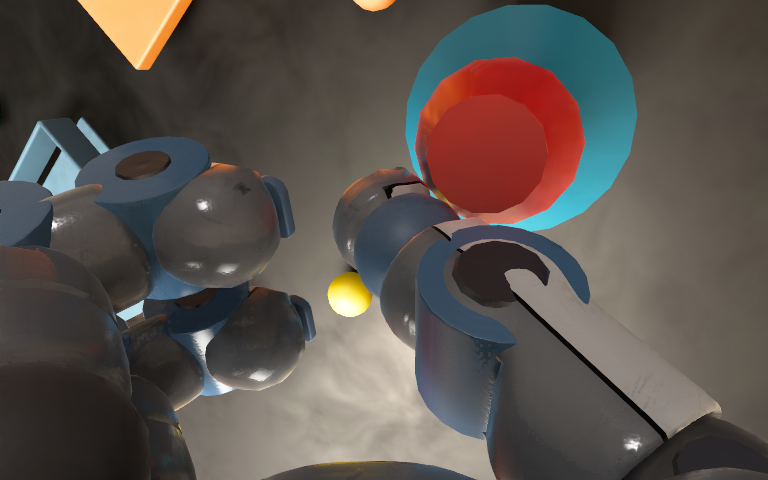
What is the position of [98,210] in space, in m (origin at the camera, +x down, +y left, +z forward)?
(-0.004, 0.043, 0.073)

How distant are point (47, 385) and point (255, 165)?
1.049 feet

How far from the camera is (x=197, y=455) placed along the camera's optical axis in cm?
49.4

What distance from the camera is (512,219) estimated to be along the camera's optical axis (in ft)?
0.347

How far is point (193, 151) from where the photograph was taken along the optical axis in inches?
3.28

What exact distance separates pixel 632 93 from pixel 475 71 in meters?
0.062

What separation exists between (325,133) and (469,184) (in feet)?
0.818

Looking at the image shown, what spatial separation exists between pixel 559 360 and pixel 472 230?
29 millimetres

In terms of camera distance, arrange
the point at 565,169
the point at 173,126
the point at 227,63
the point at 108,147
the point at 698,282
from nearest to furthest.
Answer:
the point at 565,169
the point at 698,282
the point at 227,63
the point at 173,126
the point at 108,147

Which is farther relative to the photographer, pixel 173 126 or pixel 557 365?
pixel 173 126

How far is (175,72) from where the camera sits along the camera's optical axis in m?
0.353

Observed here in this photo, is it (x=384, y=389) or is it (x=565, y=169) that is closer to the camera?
(x=565, y=169)

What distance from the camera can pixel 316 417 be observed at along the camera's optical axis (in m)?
0.416

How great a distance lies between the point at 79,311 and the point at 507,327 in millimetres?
56

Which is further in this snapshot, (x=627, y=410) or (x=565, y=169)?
(x=565, y=169)

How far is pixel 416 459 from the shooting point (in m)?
0.392

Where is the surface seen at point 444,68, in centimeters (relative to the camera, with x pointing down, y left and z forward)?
(-5.0, -1.8, 14.1)

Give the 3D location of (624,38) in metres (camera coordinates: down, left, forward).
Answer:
(-0.104, -0.124, 0.249)

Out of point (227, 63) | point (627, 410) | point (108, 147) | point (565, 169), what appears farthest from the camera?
point (108, 147)

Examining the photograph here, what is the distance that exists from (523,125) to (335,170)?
256 millimetres

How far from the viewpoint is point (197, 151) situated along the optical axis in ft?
0.273

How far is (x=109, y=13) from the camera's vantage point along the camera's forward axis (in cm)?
31.1

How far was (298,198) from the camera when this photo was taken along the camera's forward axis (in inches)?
13.80
